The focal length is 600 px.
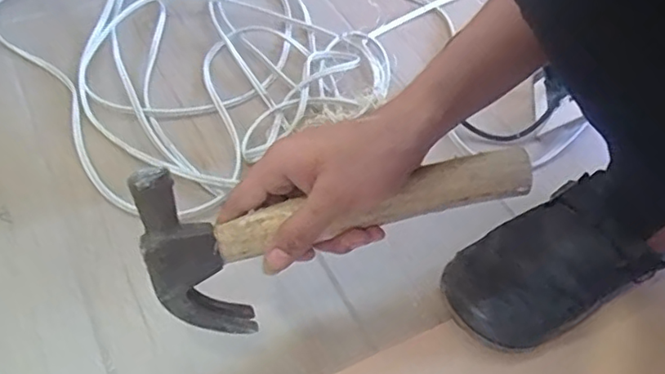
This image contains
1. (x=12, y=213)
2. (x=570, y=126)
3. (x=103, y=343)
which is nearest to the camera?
(x=103, y=343)

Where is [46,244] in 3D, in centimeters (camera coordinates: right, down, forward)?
(-26.2, 5.3, 54.9)

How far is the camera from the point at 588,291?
0.495 m

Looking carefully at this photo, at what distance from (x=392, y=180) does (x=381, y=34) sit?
1.408 feet

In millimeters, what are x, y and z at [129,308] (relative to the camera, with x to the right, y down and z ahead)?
(-175, 104, 515)

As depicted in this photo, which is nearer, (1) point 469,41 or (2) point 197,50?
(1) point 469,41

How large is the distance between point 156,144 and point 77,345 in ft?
0.743

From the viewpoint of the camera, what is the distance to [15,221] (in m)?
0.556

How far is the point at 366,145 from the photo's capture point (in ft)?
1.268

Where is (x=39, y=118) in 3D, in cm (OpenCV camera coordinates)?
(-32.8, -7.6, 67.0)

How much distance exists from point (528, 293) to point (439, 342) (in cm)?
8.3

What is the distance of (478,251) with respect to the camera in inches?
21.06

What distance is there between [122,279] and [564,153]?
1.577 feet

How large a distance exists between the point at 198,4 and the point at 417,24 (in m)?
0.296

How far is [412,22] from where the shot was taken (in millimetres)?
798

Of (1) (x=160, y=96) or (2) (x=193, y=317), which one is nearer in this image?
(2) (x=193, y=317)

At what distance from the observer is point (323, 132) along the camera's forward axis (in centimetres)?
39.6

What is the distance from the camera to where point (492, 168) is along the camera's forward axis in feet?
1.424

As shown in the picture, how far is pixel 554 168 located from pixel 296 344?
35.4 centimetres

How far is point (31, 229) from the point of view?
0.554 metres

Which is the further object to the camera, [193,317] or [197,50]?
[197,50]

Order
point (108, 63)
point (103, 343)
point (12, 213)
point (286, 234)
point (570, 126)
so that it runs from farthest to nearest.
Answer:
1. point (108, 63)
2. point (570, 126)
3. point (12, 213)
4. point (103, 343)
5. point (286, 234)

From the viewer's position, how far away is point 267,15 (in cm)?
77.7
